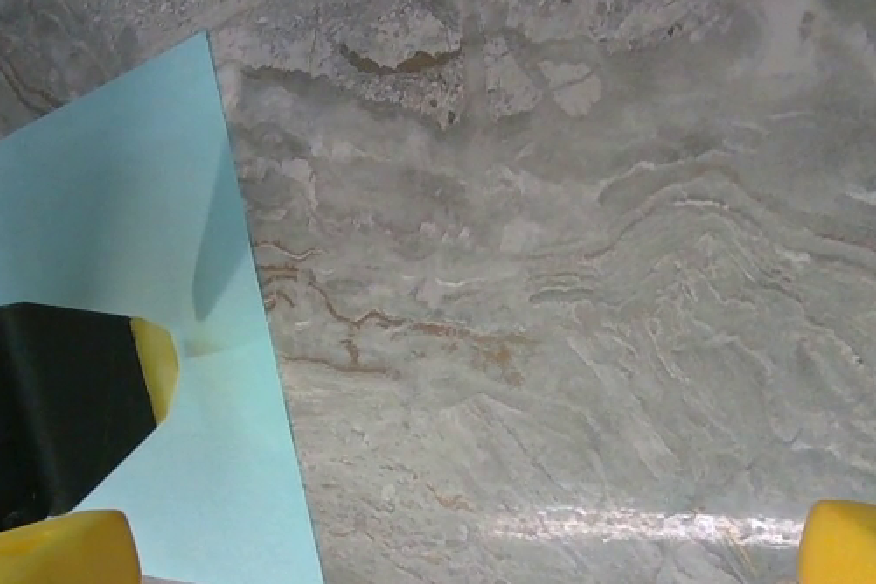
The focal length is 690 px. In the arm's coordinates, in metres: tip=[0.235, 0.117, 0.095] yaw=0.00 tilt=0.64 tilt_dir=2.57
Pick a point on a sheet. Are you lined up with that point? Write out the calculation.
Sheet: at (111, 228)
Where the gripper would land, going straight down: (652, 392)
Error right in the image ~ -0.212 m
Error up in the image ~ 0.040 m
Image right, in the arm's axes = (cos(yaw), sin(yaw)) = (cos(0.00), sin(0.00)) = (1.000, 0.000)
Image up, in the arm's axes = (-sin(yaw), cos(yaw)) = (0.000, 1.000)
Move = error right * image right + error up * image up = -0.212 * (1.000, 0.000) + 0.040 * (0.000, 1.000) = (-0.212, 0.040) m
New position = tip + move = (0.235, 0.117) + (-0.212, 0.040) = (0.023, 0.157) m
Distance to move = sqrt((-0.212)**2 + 0.040**2) = 0.216 m
Lined up (within 0.02 m)? 0.216 >= 0.02, so no
